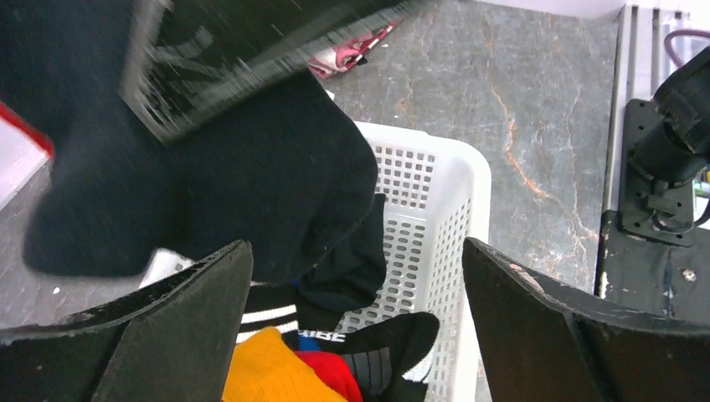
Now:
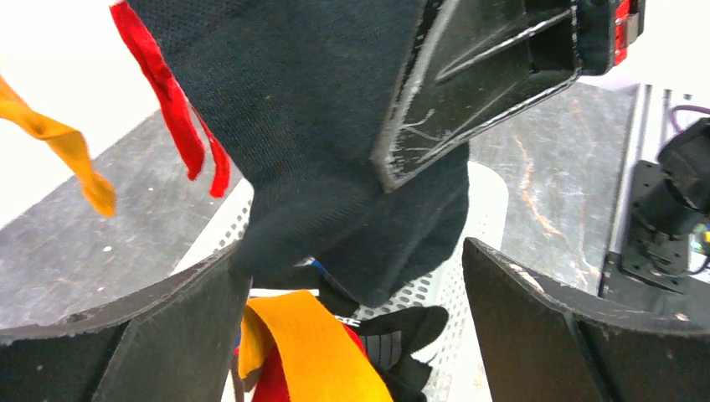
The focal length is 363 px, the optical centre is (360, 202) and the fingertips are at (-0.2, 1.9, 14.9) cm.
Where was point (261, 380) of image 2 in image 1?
out of view
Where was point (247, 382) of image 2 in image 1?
out of view
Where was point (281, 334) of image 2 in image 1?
[240, 399]
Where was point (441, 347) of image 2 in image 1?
[435, 359]
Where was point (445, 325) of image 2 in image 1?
[436, 335]
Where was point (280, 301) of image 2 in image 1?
[243, 351]
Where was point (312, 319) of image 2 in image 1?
[278, 372]
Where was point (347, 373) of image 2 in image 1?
out of view
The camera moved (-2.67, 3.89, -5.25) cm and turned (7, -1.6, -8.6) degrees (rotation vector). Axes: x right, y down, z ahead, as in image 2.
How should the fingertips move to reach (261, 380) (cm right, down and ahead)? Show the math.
Same point in image 1: out of view, so can't triangulate
Depth: about 25.6 cm
Right of the camera: about -7.1 cm
Down from the camera: about 12.7 cm
From the fingertips = (right, down, depth) - fingertips = (-7.1, 12.7, 25.6) - (-0.2, 1.9, 14.9) = (-6.9, 10.8, 10.7) cm
Between the fingers? no
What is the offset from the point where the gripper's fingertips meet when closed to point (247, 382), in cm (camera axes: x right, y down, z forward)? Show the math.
Same point in image 1: out of view, so can't triangulate
Depth: about 25.0 cm
Right of the camera: about -7.9 cm
Down from the camera: about 12.5 cm
From the fingertips = (right, down, depth) - fingertips = (-7.9, 12.5, 25.0) - (-0.2, 1.9, 14.9) = (-7.7, 10.6, 10.1) cm
Between the fingers? no
